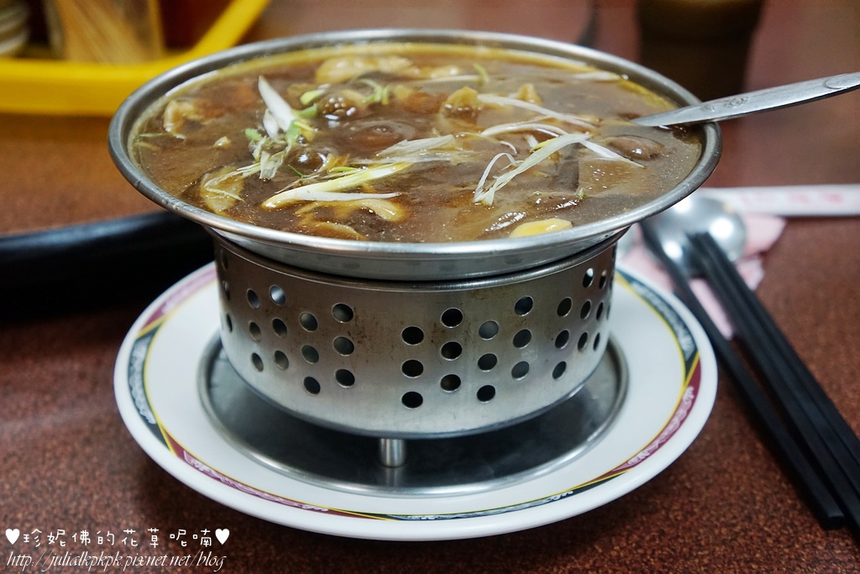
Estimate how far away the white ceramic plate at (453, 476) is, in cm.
53.4
